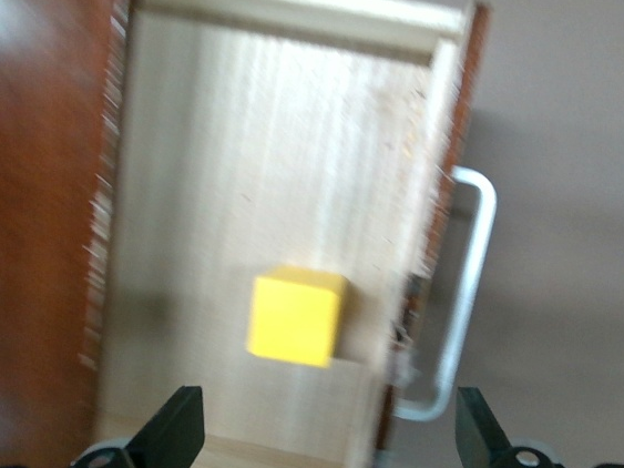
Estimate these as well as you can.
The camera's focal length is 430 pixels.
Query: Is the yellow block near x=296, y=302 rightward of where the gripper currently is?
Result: No
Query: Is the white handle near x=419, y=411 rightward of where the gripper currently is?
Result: Yes
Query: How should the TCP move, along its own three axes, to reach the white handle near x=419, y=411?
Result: You'd move 5.0 centimetres to the right, 6.0 centimetres down and 11.0 centimetres forward.
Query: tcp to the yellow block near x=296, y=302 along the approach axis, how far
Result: 9.4 centimetres from the fingertips.
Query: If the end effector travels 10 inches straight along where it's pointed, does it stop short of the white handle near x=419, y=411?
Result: No
